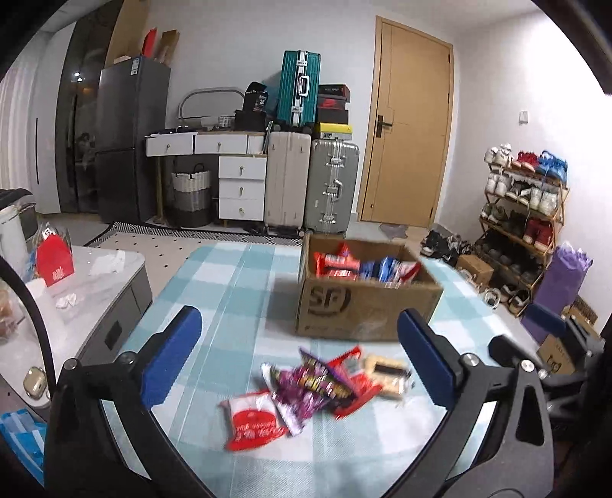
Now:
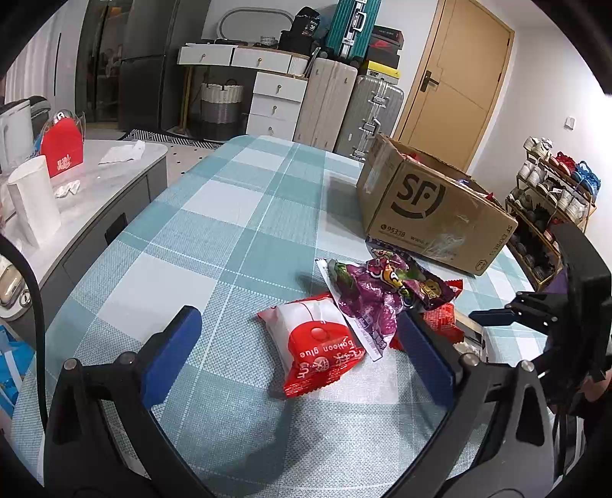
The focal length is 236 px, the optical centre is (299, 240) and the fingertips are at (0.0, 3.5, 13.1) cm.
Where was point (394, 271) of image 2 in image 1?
[309, 379]
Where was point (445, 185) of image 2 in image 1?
[349, 287]
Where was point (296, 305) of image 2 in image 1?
[239, 399]
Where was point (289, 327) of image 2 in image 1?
[233, 412]
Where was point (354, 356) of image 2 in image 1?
[273, 432]
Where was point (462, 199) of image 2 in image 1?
[370, 292]
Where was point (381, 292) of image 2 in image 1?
[302, 391]
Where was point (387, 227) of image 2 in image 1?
[311, 327]
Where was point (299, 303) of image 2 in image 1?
[242, 397]
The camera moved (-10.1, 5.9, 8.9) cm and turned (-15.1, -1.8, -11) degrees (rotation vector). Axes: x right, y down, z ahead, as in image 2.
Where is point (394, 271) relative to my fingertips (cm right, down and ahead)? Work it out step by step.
In image 1: (309, 379)
Lens distortion: too large to triangulate
Depth by eye ≈ 18.6 cm
Right of the camera ≈ 8.0 cm
Down from the camera ≈ 2.6 cm
From the fingertips = (right, down, depth) - fingertips = (8.0, 2.6, 18.6) - (0.0, 3.5, 13.1) = (8.0, -0.9, 5.5) cm
Between the fingers? no
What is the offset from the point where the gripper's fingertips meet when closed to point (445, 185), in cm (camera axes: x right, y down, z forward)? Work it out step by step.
In image 1: (349, 287)
Lens distortion: too large to triangulate
Depth by eye ≈ 24.0 cm
Right of the camera ≈ 17.6 cm
Down from the camera ≈ -6.6 cm
From the fingertips = (right, down, depth) - fingertips = (17.6, -6.6, 24.0) - (0.0, 3.5, 13.1) = (17.6, -10.1, 10.9) cm
Between the fingers? no
